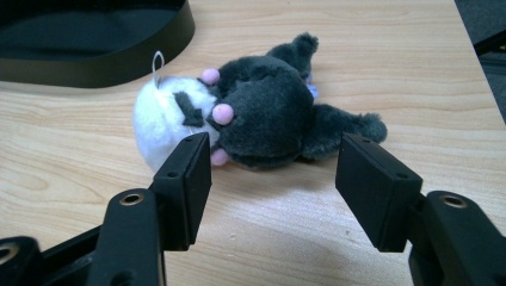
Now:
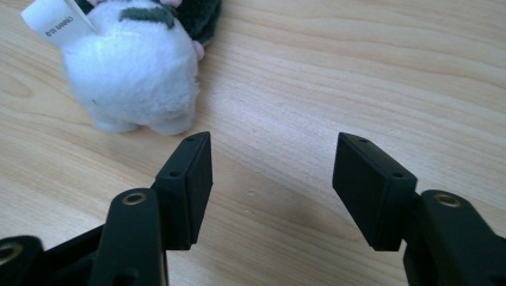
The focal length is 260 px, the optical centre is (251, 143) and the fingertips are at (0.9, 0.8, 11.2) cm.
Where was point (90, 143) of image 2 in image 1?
[91, 217]
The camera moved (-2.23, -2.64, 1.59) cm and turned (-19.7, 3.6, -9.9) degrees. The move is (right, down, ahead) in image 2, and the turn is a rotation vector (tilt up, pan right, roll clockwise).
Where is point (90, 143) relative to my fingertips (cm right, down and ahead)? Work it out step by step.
Same point in image 1: (91, 217)
Lens distortion: small
Without the rotation = (91, 217) rotated by (19.7, -3.6, 9.9) degrees = (68, 97)
Shift in y = 97 − 143 = -46 px
Pixels from centre = 97 − 143 = -46 px
Depth = (focal length × move down − pixels from centre × move ahead) / shift = (260 × (-2.64) − (-46) × 1.59) / (-46) = (-686.4 − (-73.14)) / (-46) = -613.26 / (-46) = 13.3 cm
Right of the camera ≈ -8.4 cm
Down from the camera ≈ 0.0 cm
Offset = (right, down, depth) − fingertips = (-8.4, 0.0, 13.3) − (0.9, 0.8, 11.2) = (-9.3, -0.8, 2.1) cm
Between the fingers? no
